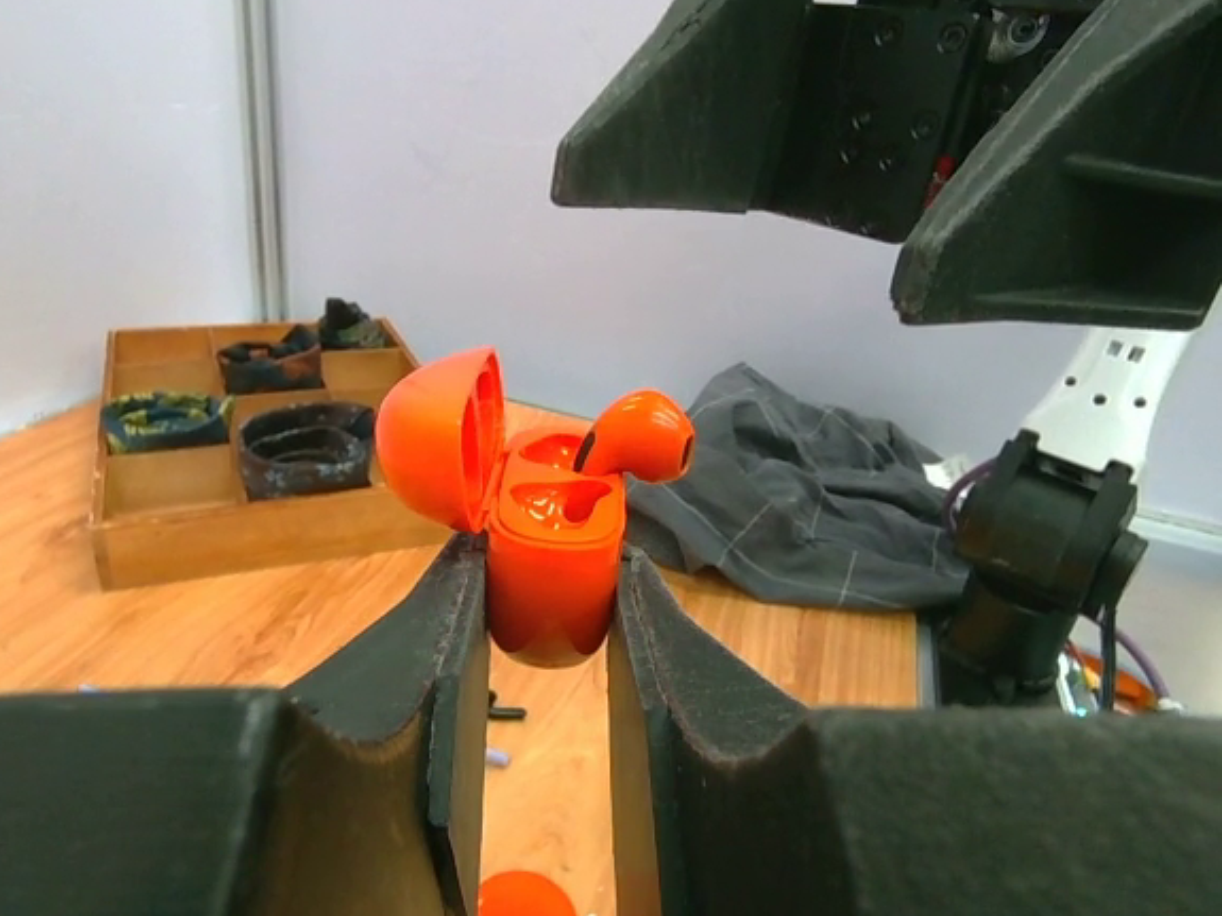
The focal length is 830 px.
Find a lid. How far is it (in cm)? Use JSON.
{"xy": [440, 419], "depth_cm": 12.1}
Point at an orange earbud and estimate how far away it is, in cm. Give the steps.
Location: (638, 436)
Edges: (591, 429), (692, 440)
Size in the image = sqrt((692 - 591)^2 + (440 - 429)^2) = 102 px
Actual size: about 1.6 cm
Distance = focal length * actual size / size in the image = 830 * 1.6 / 102 = 13.0 cm
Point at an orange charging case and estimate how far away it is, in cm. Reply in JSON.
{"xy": [553, 521], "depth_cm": 12.1}
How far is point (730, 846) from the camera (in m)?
0.042
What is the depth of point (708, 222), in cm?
78.2
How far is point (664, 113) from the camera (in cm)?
17.2
